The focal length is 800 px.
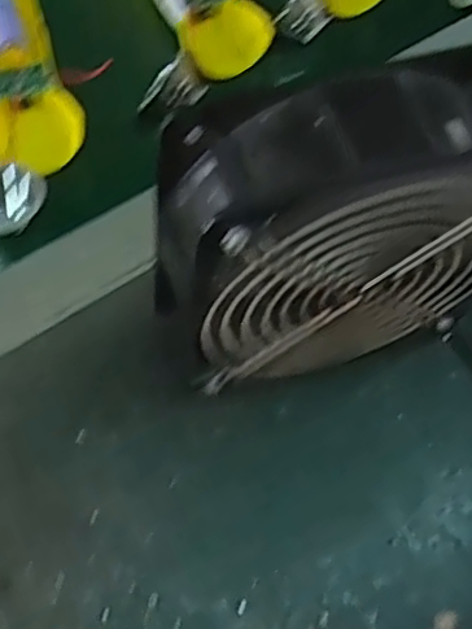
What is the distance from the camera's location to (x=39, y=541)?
13.67 inches

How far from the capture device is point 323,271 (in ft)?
0.99

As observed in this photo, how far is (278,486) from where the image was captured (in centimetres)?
37.5

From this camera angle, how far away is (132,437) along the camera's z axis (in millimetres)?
371

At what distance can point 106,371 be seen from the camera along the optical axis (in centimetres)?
37.9

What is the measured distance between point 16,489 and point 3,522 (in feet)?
0.05

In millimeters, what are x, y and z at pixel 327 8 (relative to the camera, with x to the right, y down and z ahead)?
(52, -176, 469)

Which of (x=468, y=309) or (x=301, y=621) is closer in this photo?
(x=301, y=621)

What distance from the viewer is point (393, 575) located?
35.6 centimetres

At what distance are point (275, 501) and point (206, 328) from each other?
0.10 m

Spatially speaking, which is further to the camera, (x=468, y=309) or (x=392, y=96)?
(x=468, y=309)

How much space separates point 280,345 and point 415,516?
104mm

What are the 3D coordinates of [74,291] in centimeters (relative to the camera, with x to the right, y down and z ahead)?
(-8.0, -1.1, 39.2)

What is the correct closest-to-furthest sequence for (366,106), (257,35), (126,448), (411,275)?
(366,106) < (411,275) < (126,448) < (257,35)

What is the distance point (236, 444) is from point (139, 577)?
0.252 ft

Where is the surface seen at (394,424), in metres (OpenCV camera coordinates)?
(0.076, 0.053, 0.388)

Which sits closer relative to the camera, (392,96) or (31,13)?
(392,96)

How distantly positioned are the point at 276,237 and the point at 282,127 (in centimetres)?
3.9

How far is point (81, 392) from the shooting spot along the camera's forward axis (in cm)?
37.6

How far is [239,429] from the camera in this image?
383 mm

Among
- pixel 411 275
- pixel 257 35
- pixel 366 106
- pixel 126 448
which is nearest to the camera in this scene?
pixel 366 106

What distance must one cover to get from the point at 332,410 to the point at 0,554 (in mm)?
168

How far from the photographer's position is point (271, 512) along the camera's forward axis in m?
0.37
